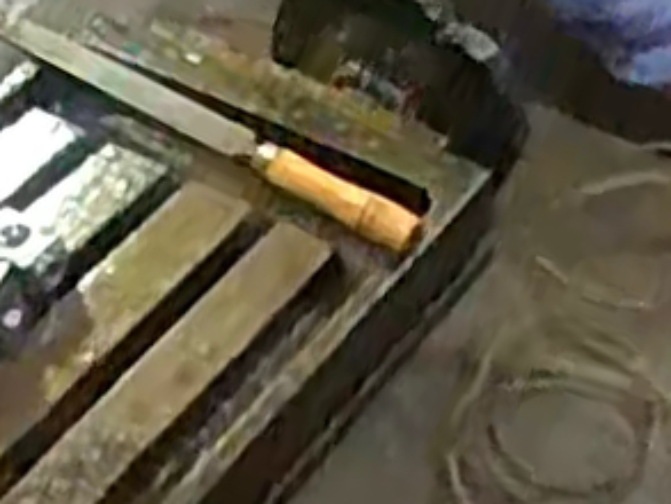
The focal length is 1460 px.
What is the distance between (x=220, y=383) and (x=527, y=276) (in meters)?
1.139

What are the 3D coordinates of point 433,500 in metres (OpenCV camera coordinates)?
(0.109, 0.274, 1.626)

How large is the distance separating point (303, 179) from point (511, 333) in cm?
106.1

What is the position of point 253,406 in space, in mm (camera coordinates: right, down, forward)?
(-32, 60, 573)

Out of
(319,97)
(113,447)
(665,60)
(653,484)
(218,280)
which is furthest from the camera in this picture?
(653,484)

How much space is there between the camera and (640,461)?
1630 mm

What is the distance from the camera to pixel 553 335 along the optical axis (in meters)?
1.668

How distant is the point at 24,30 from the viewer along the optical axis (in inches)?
29.11

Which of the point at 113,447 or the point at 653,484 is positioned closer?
the point at 113,447

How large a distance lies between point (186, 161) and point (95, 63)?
6.5 cm

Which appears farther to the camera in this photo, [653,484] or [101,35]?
[653,484]

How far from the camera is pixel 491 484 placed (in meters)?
1.636

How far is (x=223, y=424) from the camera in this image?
590mm

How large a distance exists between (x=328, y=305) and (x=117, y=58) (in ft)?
0.592

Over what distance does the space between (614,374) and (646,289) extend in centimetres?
12.7

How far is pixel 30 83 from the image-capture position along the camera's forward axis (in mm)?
731

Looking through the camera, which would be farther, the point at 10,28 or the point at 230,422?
the point at 10,28

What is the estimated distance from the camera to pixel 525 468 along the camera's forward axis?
1.639m

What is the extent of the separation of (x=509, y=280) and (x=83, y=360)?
1.121 m

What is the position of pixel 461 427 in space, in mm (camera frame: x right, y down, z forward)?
(141, 195, 1644)

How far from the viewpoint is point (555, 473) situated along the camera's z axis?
1.638 m

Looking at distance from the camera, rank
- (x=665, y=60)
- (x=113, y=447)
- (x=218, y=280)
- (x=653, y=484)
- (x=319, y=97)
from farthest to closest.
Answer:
(x=653, y=484)
(x=319, y=97)
(x=218, y=280)
(x=113, y=447)
(x=665, y=60)

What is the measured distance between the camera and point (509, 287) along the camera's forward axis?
1682mm
